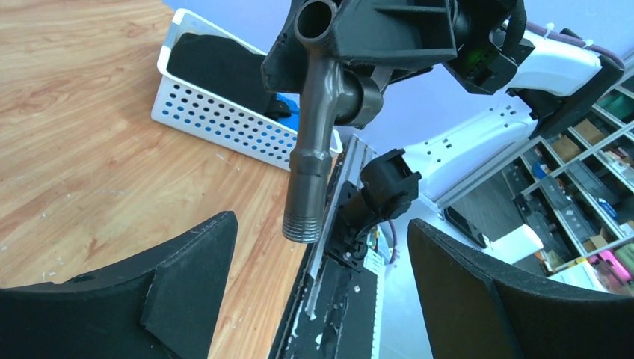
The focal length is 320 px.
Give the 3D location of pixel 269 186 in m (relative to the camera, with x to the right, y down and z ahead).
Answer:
(-0.083, 0.006, 0.506)

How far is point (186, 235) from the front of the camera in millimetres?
112

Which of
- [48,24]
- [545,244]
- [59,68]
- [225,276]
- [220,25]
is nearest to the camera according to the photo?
[225,276]

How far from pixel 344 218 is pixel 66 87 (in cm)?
42.4

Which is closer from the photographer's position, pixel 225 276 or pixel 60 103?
pixel 225 276

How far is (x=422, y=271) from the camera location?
12.5cm

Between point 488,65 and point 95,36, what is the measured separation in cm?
54.0

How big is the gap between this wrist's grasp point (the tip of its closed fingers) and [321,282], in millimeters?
321

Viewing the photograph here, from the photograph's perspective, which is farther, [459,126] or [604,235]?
[604,235]

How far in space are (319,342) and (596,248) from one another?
482.7 centimetres

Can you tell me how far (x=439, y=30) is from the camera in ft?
0.538

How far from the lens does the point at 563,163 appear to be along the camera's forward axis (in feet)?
15.123

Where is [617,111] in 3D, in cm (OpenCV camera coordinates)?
(394.2, -96.0, 427.1)

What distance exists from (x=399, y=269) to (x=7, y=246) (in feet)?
1.703

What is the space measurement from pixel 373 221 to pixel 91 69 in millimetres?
460

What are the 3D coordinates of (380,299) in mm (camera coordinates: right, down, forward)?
(90, 180, 497)

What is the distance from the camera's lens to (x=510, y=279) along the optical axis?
7.8cm

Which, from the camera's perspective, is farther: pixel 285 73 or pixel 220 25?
pixel 220 25

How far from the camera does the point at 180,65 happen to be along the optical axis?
449 mm

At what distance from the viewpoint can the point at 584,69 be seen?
389 millimetres

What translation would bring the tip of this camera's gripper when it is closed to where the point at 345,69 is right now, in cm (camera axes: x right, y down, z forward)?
(1.2, -7.2, 0.3)

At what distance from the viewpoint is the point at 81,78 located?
1.363 feet

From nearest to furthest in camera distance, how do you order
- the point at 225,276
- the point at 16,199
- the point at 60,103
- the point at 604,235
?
the point at 225,276 < the point at 16,199 < the point at 60,103 < the point at 604,235

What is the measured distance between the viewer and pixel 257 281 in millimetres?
387

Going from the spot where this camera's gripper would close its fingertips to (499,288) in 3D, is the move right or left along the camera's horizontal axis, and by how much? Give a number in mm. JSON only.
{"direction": "right", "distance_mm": 41}

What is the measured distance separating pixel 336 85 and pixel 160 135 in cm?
37.3

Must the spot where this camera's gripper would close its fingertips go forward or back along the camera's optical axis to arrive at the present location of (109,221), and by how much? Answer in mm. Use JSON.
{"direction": "forward", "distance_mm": 176}
